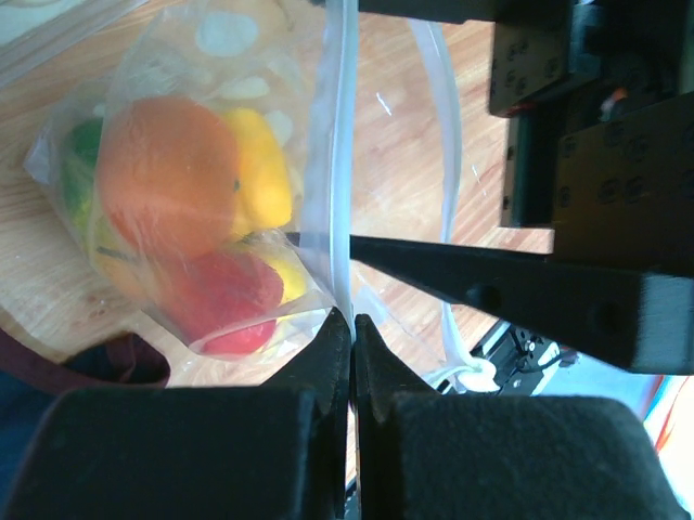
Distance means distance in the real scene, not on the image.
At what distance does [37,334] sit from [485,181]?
1.508 ft

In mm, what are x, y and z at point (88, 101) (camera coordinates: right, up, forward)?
(-176, 108, 278)

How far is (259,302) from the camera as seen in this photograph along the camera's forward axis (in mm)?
225

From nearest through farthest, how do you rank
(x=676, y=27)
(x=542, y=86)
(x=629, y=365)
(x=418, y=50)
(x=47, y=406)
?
(x=629, y=365)
(x=676, y=27)
(x=542, y=86)
(x=47, y=406)
(x=418, y=50)

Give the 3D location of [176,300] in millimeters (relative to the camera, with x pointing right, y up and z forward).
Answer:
(-91, -19, 216)

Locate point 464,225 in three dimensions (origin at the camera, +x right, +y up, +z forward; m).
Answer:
(0.129, 0.044, 0.493)

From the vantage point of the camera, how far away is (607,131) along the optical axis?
0.358 ft

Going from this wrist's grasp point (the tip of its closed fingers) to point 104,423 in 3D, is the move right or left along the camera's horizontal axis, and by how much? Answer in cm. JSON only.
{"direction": "left", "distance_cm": 1.9}

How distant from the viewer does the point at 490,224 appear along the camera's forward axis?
518mm

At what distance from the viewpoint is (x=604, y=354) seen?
0.091m

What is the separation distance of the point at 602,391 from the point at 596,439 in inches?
30.83

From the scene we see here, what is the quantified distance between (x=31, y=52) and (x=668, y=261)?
33.1 centimetres

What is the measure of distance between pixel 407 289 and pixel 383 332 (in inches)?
2.05

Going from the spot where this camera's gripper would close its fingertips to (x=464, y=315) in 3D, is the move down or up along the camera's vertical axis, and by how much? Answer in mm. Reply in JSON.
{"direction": "down", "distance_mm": 43}

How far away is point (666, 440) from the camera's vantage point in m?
0.758

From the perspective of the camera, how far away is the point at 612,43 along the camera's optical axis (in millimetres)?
127

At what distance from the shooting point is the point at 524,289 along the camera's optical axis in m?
0.109

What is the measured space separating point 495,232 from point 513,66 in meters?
0.384

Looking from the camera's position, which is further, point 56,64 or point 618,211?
point 56,64

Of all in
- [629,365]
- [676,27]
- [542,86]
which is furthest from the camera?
[542,86]

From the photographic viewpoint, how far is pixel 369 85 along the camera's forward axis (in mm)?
413

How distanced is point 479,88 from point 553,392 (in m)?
0.431

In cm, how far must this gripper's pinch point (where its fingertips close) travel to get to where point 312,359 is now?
5.4

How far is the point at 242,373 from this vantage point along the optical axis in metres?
0.353

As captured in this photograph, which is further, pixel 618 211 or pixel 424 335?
pixel 424 335

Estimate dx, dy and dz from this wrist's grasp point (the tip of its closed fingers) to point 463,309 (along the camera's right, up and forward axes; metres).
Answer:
(0.129, -0.035, 0.347)

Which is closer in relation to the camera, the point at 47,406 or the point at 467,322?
the point at 47,406
